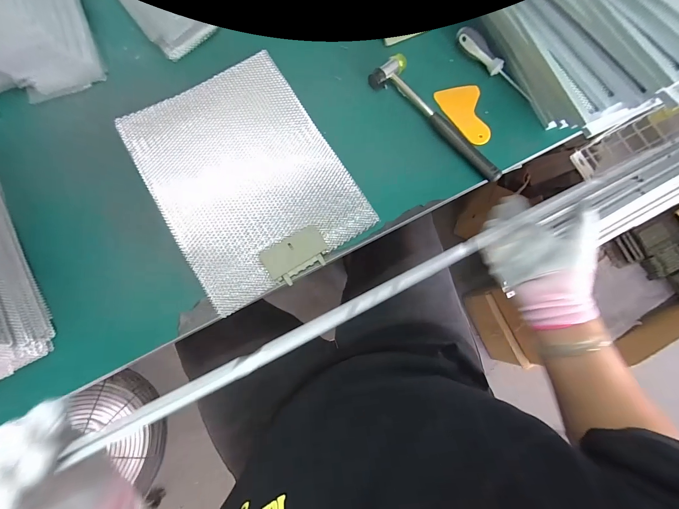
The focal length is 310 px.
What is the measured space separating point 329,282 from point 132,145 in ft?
2.591

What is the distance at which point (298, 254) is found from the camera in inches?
16.60

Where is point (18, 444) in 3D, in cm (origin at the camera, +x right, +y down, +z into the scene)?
(-19.0, 11.3, 18.3)

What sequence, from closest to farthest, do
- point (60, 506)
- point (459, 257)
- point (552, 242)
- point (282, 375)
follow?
point (60, 506), point (459, 257), point (552, 242), point (282, 375)

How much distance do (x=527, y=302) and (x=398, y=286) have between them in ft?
0.603

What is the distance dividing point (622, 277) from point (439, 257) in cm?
88.5

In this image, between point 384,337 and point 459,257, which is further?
point 384,337

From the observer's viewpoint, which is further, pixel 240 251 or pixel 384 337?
pixel 384 337

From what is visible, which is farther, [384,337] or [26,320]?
[384,337]

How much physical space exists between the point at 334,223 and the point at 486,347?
36.26 inches

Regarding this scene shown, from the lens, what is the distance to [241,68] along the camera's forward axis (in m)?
0.479

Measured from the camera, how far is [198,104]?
46.7 cm

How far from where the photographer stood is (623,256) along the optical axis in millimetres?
872

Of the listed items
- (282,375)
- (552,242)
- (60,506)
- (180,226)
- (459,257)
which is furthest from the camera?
(282,375)

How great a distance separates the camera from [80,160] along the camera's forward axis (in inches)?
18.97

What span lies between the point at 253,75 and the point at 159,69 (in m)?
0.159

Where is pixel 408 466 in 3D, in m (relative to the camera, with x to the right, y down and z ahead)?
(0.052, 0.159, 0.231)

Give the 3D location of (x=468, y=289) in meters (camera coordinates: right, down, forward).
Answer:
(0.470, 0.129, 1.126)

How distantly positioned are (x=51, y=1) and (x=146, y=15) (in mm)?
119

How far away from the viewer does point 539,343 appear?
1.249 ft

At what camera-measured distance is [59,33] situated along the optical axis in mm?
415

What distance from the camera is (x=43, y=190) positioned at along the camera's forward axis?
0.454 meters

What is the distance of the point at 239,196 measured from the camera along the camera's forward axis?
445 mm
